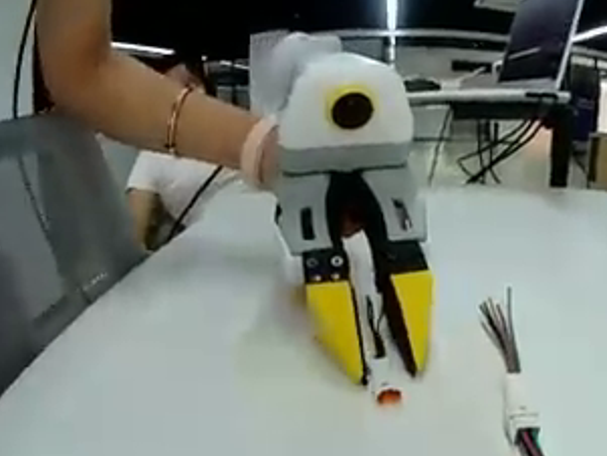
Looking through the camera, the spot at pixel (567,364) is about 0.162 meters away.
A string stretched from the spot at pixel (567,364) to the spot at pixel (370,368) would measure 0.095 meters.
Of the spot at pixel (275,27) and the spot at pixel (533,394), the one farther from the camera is the spot at pixel (275,27).
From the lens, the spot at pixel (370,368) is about 0.184 meters away.
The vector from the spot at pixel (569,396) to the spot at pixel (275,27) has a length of 5.972 meters.
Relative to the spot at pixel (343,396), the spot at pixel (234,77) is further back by 5.275 meters.
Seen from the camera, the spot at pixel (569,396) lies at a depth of 0.141 meters.
